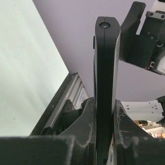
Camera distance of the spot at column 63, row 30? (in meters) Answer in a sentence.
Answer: In camera coordinates, the spot at column 63, row 30 has a depth of 0.760 meters.
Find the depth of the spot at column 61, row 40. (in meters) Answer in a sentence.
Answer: The z-distance from the camera to the spot at column 61, row 40 is 0.783 meters.
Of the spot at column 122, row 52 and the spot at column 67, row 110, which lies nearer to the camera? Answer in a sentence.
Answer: Of the spot at column 122, row 52 and the spot at column 67, row 110, nearest the camera position is the spot at column 122, row 52.
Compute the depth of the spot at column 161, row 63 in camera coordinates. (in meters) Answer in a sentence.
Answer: The spot at column 161, row 63 appears at a camera distance of 0.215 meters.
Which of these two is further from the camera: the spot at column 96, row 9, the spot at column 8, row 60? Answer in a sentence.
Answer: Between the spot at column 96, row 9 and the spot at column 8, row 60, the more distant from the lens is the spot at column 96, row 9.
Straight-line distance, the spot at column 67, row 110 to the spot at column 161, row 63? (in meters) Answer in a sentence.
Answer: The spot at column 67, row 110 and the spot at column 161, row 63 are 0.443 meters apart.
